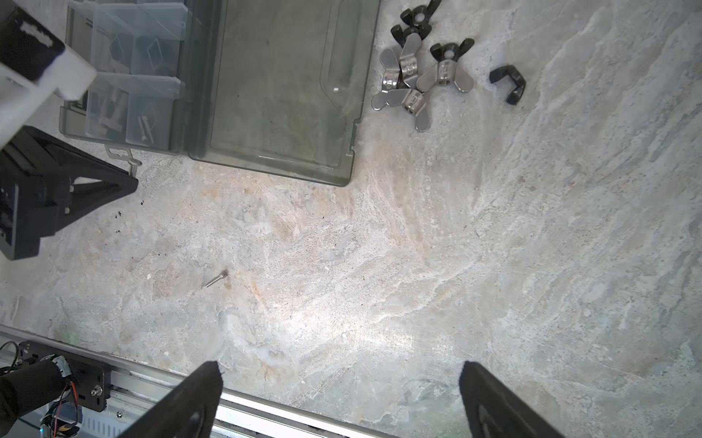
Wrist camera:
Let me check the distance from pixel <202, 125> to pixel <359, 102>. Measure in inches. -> Around 8.1 inches.
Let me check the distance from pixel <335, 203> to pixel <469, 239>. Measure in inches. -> Around 6.0 inches.
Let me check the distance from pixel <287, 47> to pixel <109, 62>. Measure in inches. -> Around 10.0 inches.
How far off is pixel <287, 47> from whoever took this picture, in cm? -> Estimated at 30.2 centimetres.
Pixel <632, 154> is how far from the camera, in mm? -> About 226 millimetres from the camera.
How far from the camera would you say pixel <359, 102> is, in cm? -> Roughly 28.4 centimetres from the viewpoint.
